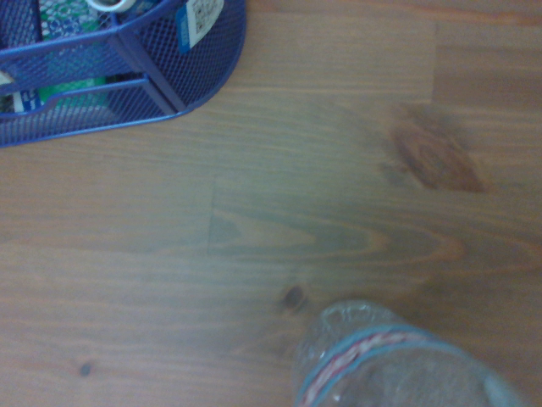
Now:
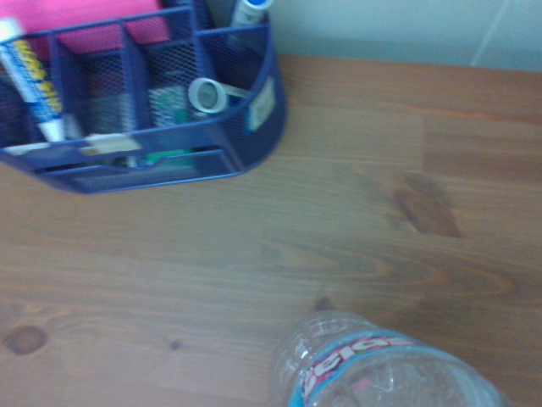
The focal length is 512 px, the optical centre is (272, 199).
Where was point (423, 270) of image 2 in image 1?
[433, 239]
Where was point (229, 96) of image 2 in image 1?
out of view
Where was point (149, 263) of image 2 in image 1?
[57, 249]
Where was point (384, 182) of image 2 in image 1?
[378, 122]
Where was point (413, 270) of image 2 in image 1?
[420, 240]
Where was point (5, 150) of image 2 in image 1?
out of view
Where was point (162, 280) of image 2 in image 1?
[77, 271]
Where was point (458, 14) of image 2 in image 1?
out of view
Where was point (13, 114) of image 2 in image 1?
out of view
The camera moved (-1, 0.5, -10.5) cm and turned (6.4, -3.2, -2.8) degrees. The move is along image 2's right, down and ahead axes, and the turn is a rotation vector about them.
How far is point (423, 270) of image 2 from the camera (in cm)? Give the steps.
Match in image 1: (433, 239)
Lens distortion: small
Without the rotation = (433, 239) rotated by (-6.4, 3.2, 2.8) degrees = (464, 308)
Shift in x = 464 - 423 = 41 px
Pixels from centre = 464 - 272 = 192 px
Depth = (focal length · move right - pixels from centre · move ahead) / shift = (512 · (-1) - 192 · (-10.5)) / 41 = (-512 - (-2016)) / 41 = 1504 / 41 = 36.7 cm
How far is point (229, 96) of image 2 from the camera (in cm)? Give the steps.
Match in image 1: out of view, so can't triangulate
Estimated depth ≈ 30.2 cm
